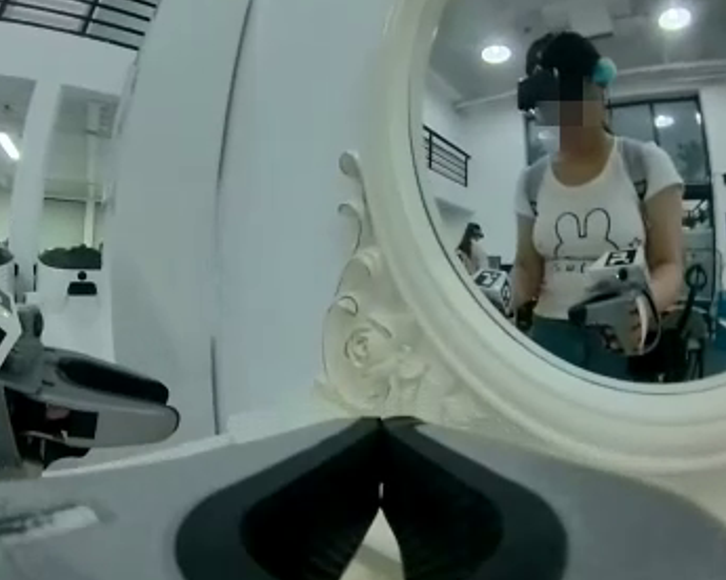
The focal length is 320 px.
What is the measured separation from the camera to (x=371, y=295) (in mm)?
357

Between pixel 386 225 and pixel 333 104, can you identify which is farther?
pixel 333 104

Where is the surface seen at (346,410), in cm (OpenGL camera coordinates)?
(-2.2, -15.4, -39.4)

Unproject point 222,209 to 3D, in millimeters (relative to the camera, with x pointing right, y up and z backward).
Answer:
(-365, 203, -765)

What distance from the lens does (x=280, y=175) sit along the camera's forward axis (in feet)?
1.857

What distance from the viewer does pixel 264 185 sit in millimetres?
610

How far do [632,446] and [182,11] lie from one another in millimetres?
1171

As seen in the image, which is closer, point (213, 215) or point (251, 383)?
point (251, 383)

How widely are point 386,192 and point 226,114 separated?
0.698 meters

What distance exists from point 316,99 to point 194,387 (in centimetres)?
75.3

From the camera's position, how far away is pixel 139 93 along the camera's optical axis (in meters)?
0.590

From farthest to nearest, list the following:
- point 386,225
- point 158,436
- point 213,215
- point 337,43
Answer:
point 213,215 → point 337,43 → point 386,225 → point 158,436

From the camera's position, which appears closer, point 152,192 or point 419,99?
point 419,99

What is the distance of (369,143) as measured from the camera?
1.110 ft

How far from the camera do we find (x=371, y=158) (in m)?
0.335

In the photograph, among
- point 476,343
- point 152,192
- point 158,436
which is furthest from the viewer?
point 152,192

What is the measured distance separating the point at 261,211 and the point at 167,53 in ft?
1.724

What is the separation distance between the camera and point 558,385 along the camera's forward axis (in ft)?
0.704

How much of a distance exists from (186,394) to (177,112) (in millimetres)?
720

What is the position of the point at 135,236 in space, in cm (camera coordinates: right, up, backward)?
(-52.7, 11.4, -64.4)

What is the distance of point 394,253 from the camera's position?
12.42 inches

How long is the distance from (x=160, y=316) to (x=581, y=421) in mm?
824

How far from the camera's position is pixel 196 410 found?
79.1 centimetres
